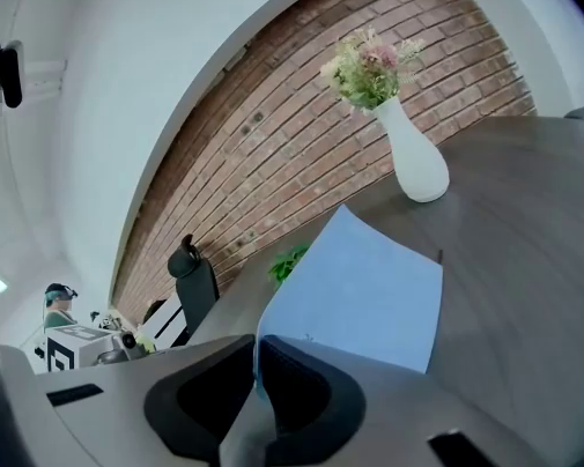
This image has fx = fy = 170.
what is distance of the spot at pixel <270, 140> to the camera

Depth: 0.611 meters.

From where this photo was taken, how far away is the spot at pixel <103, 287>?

Around 1.508 meters.

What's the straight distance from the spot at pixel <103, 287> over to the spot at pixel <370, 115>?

3.213 meters or so.

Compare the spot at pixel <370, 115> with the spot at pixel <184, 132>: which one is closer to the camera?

The spot at pixel <370, 115> is nearer.

